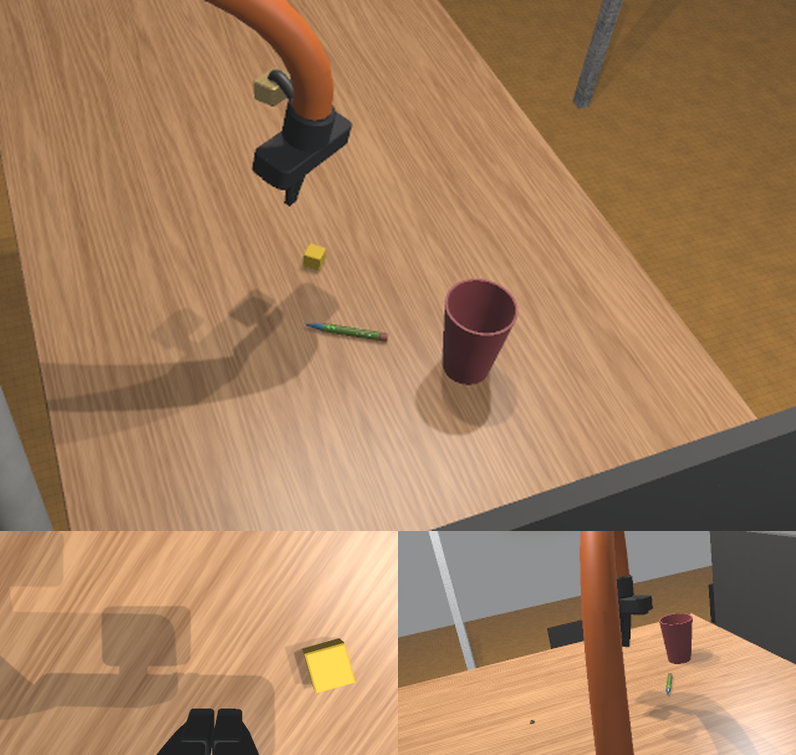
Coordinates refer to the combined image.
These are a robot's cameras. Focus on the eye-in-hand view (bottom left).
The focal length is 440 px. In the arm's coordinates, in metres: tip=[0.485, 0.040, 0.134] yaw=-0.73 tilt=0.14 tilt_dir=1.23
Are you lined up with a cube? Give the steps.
Cube: at (329, 665)
Spot straight below the gripper: (248, 650)
Error right in the picture ~ 0.046 m
Error up in the picture ~ -0.003 m
Picture right, in the arm's axes = (cos(yaw), sin(yaw)) = (cos(-0.73), sin(-0.73)) = (0.745, -0.667)
Picture up, in the arm's axes = (-sin(yaw), cos(yaw)) = (0.667, 0.745)
Move = error right * picture right + error up * picture up = 0.046 * (0.745, -0.667) + (-0.003) * (0.667, 0.745) = (0.032, -0.033) m
New position = tip + move = (0.485, 0.040) + (0.032, -0.033) = (0.517, 0.007) m
Distance to move = sqrt(0.032**2 + (-0.033)**2) = 0.046 m
Lined up (within 0.02 m)? 0.046 >= 0.02, so no
